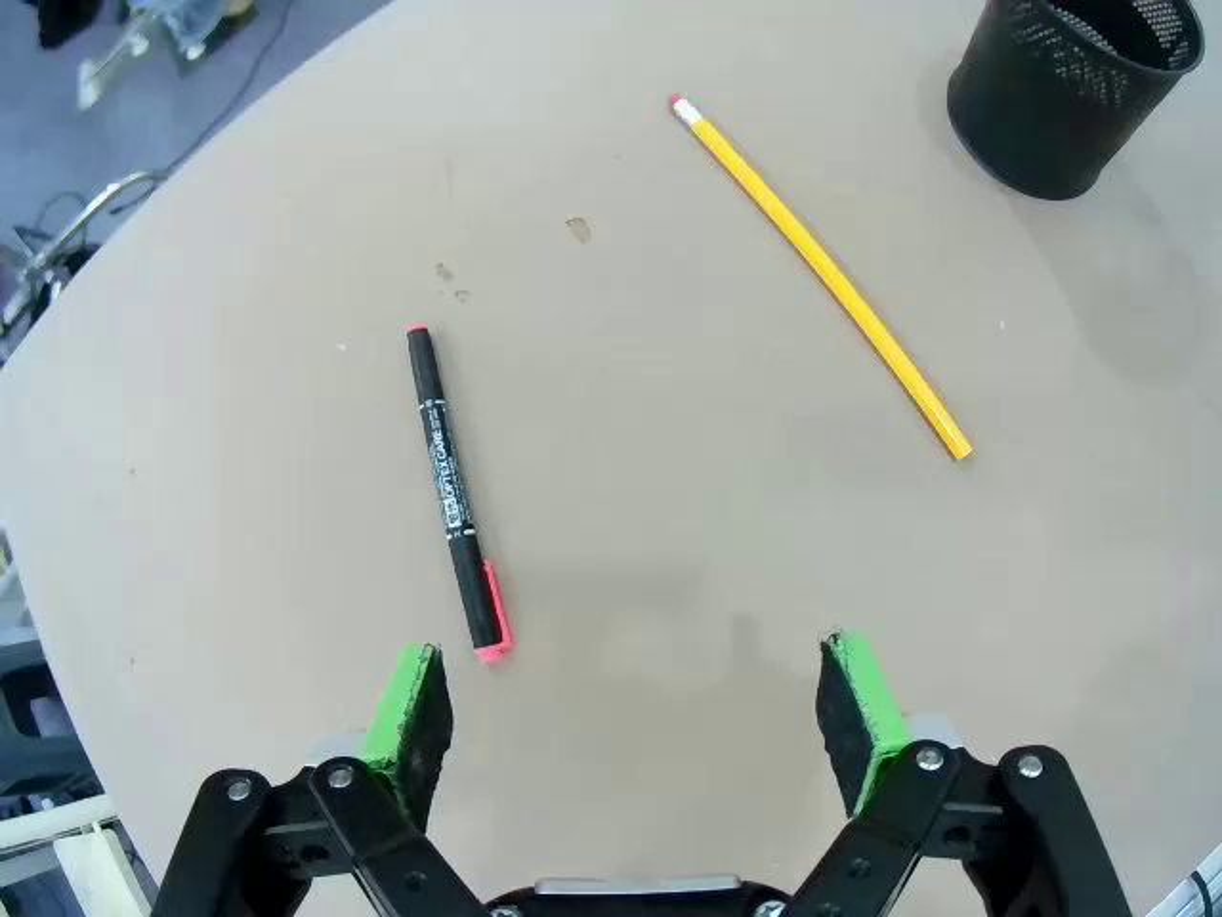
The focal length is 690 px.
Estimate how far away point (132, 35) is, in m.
1.496
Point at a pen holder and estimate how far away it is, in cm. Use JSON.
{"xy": [1077, 86], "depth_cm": 17.0}
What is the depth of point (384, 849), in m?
0.081
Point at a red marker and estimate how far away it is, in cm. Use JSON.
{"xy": [457, 495], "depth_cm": 25.3}
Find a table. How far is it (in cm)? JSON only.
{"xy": [631, 209], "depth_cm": 26.6}
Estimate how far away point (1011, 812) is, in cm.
8.1
